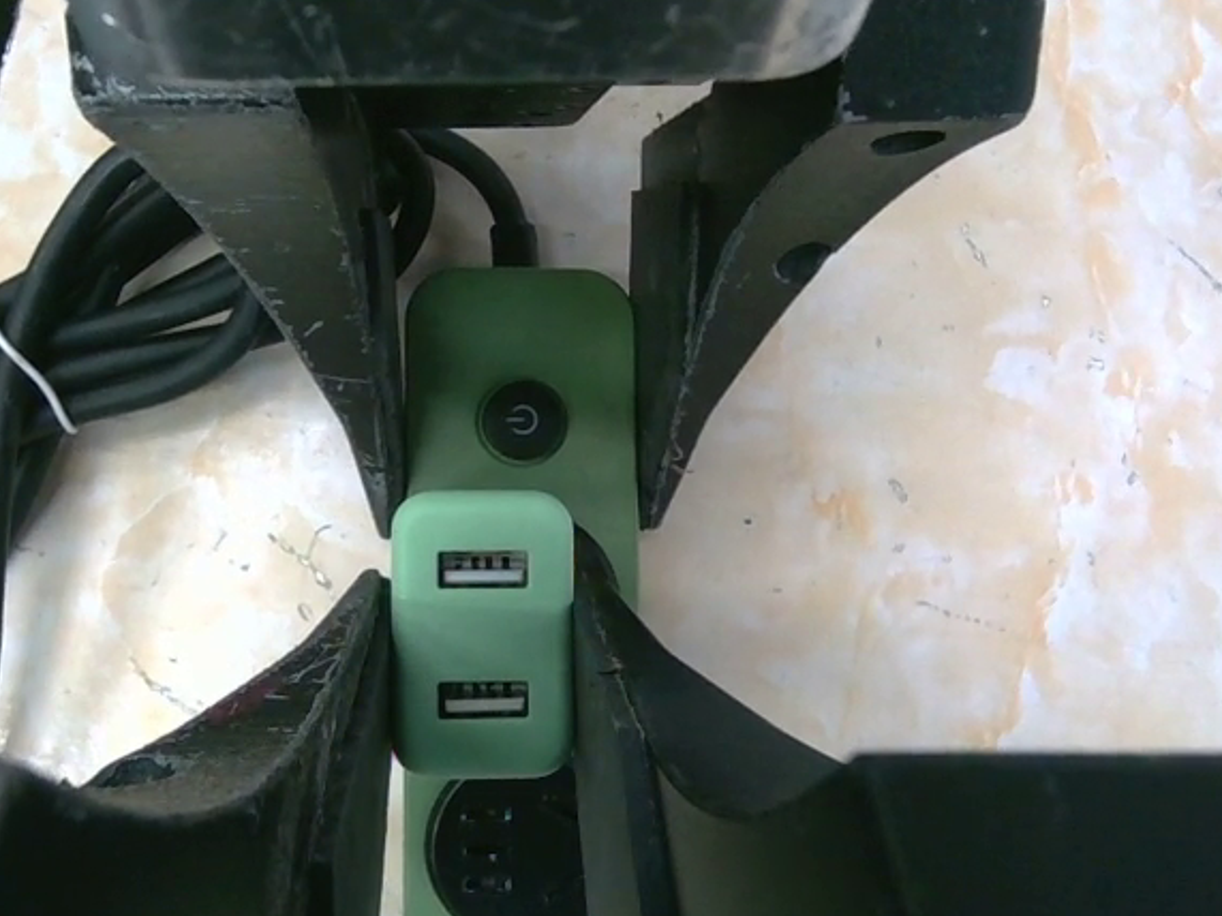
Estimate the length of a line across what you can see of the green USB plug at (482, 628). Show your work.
Physical size: about 3.9 cm
Edge pixels: (482, 491), (482, 777)
Size in the image = 777 - 491 = 286 px
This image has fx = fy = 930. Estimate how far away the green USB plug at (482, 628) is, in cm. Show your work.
Depth = focal length * physical size / size in the image = 930 * 3.9 / 286 = 12.7 cm
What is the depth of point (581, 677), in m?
0.12
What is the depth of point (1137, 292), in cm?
22.2
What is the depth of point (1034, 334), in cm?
21.9
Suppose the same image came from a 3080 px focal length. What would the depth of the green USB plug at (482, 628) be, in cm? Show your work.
Depth = focal length * physical size / size in the image = 3080 * 3.9 / 286 = 42.0 cm
